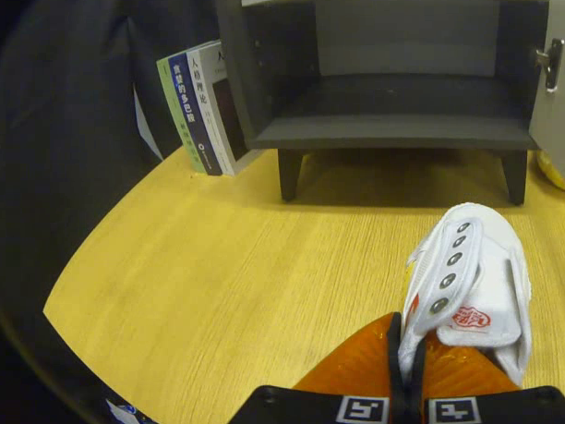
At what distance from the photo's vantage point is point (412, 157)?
1.437ft

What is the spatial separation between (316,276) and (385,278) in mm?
75

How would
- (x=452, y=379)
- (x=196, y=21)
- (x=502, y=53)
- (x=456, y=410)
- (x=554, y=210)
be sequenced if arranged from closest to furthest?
(x=456, y=410), (x=452, y=379), (x=554, y=210), (x=502, y=53), (x=196, y=21)

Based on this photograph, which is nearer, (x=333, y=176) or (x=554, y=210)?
(x=554, y=210)

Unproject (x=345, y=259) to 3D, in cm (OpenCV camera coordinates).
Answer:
(6.7, 5.9, 32.3)

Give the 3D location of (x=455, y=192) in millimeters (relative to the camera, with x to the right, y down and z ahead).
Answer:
(219, -28, 340)

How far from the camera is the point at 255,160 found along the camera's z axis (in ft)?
1.902

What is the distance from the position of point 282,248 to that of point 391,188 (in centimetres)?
17.3

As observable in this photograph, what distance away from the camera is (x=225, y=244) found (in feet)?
1.349

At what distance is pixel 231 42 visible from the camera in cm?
28.5

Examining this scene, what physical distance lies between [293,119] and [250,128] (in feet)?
0.199

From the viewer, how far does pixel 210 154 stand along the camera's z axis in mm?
537

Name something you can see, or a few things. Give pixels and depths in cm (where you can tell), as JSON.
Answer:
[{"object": "open shoe cabinet", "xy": [394, 122], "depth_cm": 31.3}, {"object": "table", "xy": [210, 287], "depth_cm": 35.8}, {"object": "white shoe", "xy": [471, 287]}]

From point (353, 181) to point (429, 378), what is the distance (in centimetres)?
37.7

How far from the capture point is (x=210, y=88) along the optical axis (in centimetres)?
44.0

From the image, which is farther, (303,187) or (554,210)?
(303,187)

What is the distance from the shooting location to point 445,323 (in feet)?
0.330

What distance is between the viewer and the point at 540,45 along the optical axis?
0.177 metres
